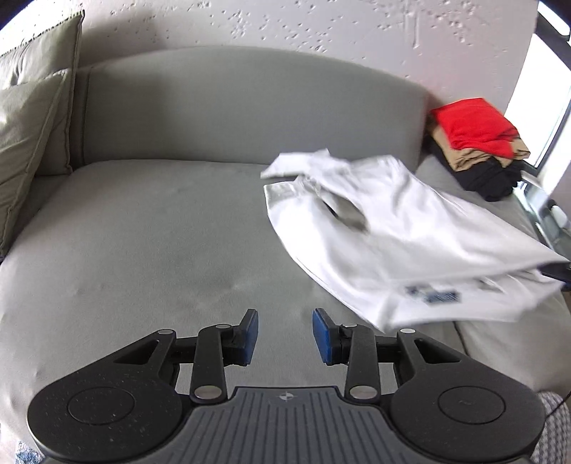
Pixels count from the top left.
Find which of pixel [158, 281] and pixel [359, 108] lies farther from the camera. Answer: Pixel [359, 108].
Is pixel [459, 164] more than 30 centimetres from where the picture was taken? Reply YES or NO. Answer: YES.
Along the viewing direction, how far away is pixel [254, 57]? A rough figure will do. Answer: Roughly 45 centimetres.
Depth reading at pixel [137, 208]? A rough figure will do. Answer: Roughly 40 centimetres.
Estimate the distance between the camera and pixel [321, 124]. A rough figure will do. Answer: Roughly 52 centimetres.
Tell me the distance from the camera to pixel [400, 137]. A rough figure will do. Answer: Roughly 53 centimetres.
How far is it from pixel [321, 124] over to pixel [459, 164]? A rough figure will do. Answer: Roughly 32 centimetres.
